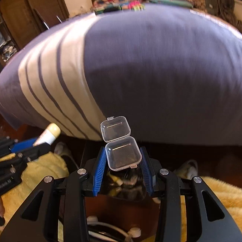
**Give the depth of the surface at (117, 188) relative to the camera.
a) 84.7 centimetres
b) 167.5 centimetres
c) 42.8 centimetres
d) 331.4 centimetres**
c)

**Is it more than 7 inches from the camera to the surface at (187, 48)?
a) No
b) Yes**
a)

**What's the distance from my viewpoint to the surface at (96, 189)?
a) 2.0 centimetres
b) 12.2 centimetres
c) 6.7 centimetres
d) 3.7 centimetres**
c)

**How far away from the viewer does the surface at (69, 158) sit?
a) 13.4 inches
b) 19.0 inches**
b)

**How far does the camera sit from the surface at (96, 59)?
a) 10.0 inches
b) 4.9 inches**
b)

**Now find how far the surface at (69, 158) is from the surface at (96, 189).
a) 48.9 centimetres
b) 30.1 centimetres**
a)

